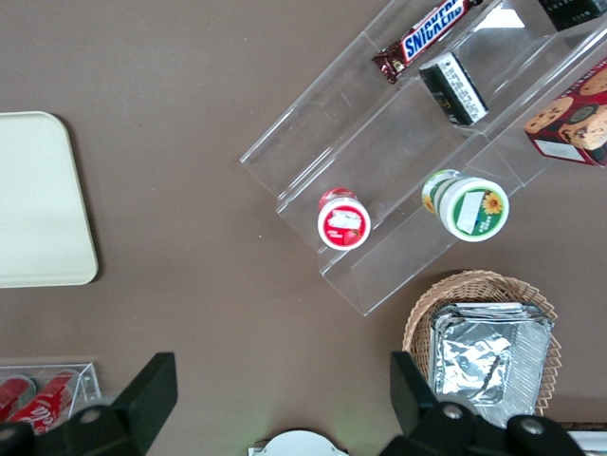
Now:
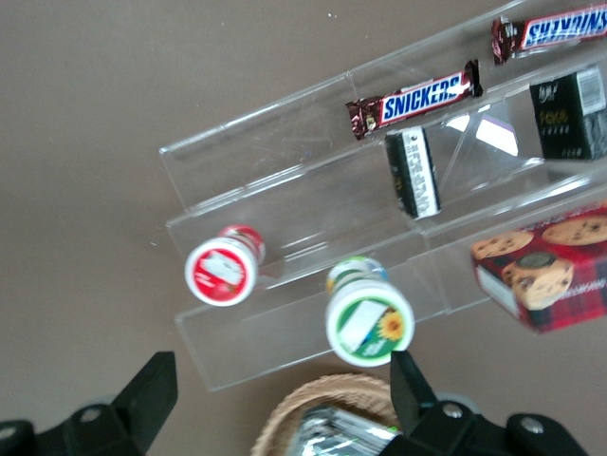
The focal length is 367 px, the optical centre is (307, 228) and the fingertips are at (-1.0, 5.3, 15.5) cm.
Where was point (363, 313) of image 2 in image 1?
[469, 202]
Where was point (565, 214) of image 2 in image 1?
[592, 68]
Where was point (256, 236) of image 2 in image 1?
[349, 191]
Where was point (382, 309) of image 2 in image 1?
[482, 194]
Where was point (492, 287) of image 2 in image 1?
[554, 149]
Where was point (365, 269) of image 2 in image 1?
[451, 176]
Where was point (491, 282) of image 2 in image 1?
[552, 145]
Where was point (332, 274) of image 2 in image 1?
[424, 191]
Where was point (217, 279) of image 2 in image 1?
[344, 230]
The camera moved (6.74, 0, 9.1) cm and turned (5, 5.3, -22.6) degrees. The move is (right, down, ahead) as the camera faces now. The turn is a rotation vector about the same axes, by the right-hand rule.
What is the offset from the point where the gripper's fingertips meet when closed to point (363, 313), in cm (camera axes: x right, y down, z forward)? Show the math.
Match in image 1: (469, 202)
Lens distortion: small
With the camera's turn undone = (469, 202) rotated by (-5, -5.3, 22.6) degrees = (423, 289)
Disparity in x = 423 - 363 = 60 px
Pixels from centre = 423 - 307 = 116 px
Depth = (focal length * move right - pixels from centre * move ahead) / disparity = (367 * 6.74 - 116 * 9.1) / 60 = (2473.58 - 1055.6) / 60 = 1417.98 / 60 = 23.6 cm
Right of the camera = (x - centre x) * depth / focal length = (363 - 307) * 23.6 / 367 = 3.6 cm
Down from the camera = (y - centre y) * depth / focal length = (313 - 228) * 23.6 / 367 = 5.5 cm
Offset = (right, down, depth) - fingertips = (3.6, 5.5, 23.6) - (-1.0, 5.3, 15.5) = (4.6, 0.2, 8.1) cm
Between the fingers? no
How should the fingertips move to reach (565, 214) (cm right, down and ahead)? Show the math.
Match in image 1: (592, 68)
Lens distortion: small
With the camera's turn undone = (592, 68) rotated by (-5, -5.3, 22.6) degrees = (566, 217)
Disparity in y = 217 - 214 = 3 px, too small to triangulate
Depth: about 29.4 cm
Right of the camera: about 20.9 cm
Down from the camera: about -1.2 cm
Offset = (right, down, depth) - fingertips = (20.9, -1.2, 29.4) - (-1.0, 5.3, 15.5) = (21.9, -6.5, 13.9) cm
Between the fingers? no
